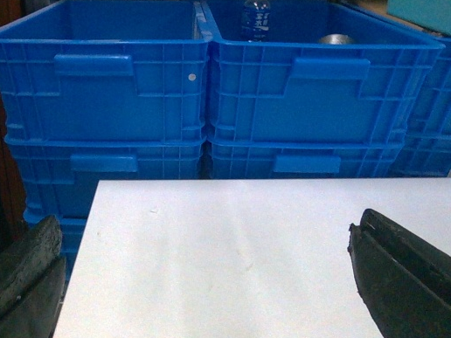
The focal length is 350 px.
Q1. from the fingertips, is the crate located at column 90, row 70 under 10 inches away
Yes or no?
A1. No

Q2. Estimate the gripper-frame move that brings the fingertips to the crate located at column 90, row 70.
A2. 4.8 inches to the left, 3.1 inches down and 14.9 inches forward

